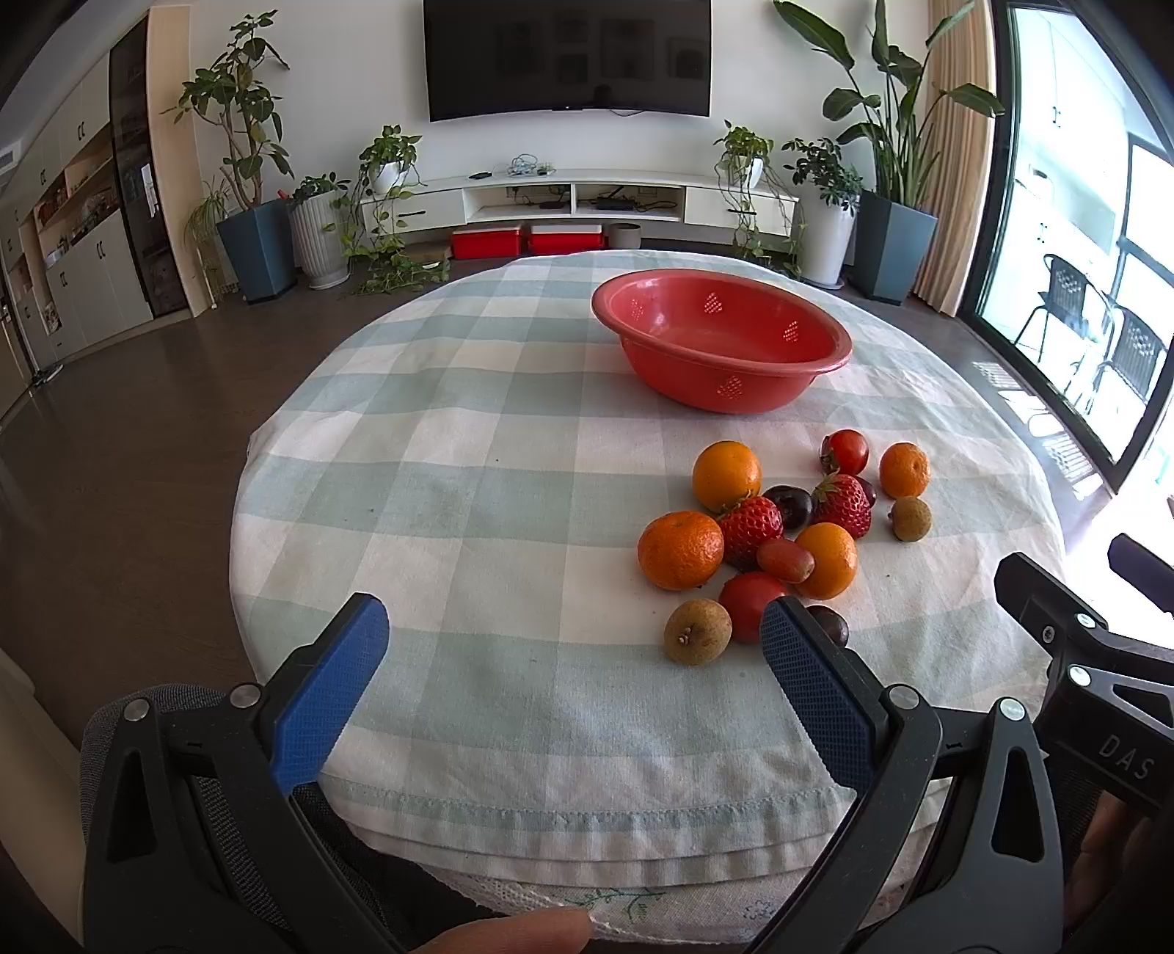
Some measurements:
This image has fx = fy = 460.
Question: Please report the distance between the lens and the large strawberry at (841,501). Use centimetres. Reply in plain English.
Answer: Seen from the camera, the large strawberry at (841,501) lies at a depth of 22.1 centimetres.

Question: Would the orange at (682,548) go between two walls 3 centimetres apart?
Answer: No

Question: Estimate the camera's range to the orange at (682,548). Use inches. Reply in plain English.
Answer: Along the camera's viewing axis, the orange at (682,548) is 7.8 inches out.

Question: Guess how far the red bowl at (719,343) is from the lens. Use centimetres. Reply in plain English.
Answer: Relative to the camera, the red bowl at (719,343) sits at a depth of 39.3 centimetres.

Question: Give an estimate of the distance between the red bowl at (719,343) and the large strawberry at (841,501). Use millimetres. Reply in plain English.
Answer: The distance of the red bowl at (719,343) from the large strawberry at (841,501) is about 219 millimetres.

